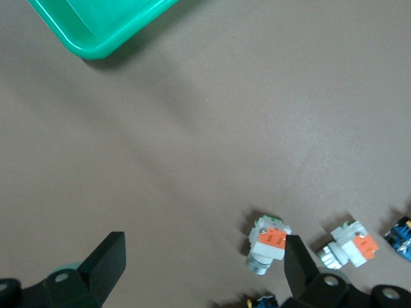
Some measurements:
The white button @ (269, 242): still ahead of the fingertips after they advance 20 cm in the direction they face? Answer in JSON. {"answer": false}
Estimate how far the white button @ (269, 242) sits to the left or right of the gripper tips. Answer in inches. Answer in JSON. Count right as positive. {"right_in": 2.4}
